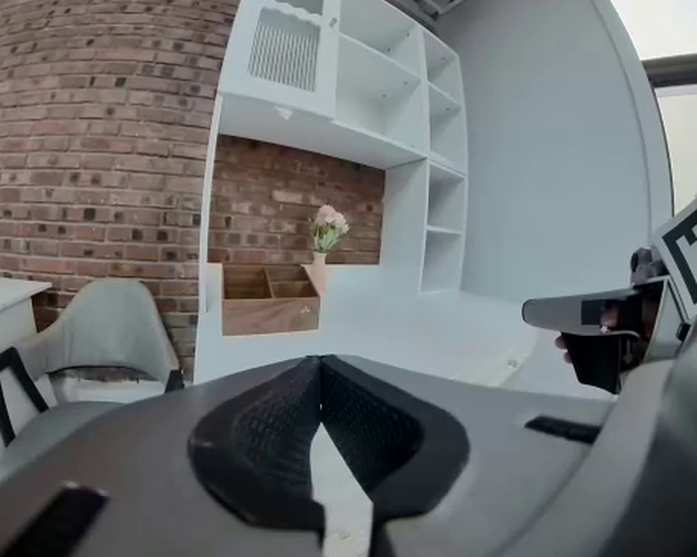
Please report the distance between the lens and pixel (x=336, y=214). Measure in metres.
0.774

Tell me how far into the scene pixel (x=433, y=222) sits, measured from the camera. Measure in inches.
42.0

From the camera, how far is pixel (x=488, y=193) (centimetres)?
108.2

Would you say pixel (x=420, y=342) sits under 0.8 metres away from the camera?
Yes.

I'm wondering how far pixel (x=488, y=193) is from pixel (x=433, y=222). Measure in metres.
0.368

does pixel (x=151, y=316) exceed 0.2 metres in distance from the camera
Yes.

